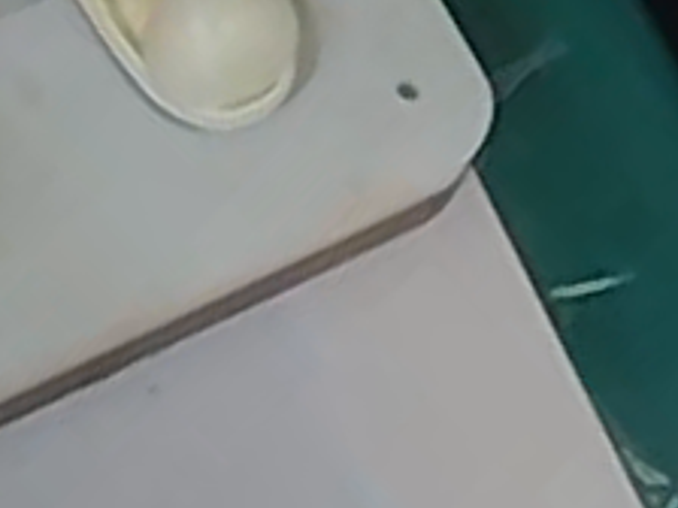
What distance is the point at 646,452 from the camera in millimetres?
227

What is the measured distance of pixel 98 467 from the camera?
217 millimetres

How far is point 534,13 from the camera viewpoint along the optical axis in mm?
241

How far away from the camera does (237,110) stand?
20.9 centimetres

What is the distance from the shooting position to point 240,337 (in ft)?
0.732

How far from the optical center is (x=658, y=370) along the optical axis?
23.0cm

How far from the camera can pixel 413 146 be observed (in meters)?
0.214

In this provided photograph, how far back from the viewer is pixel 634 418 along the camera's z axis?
0.748 feet
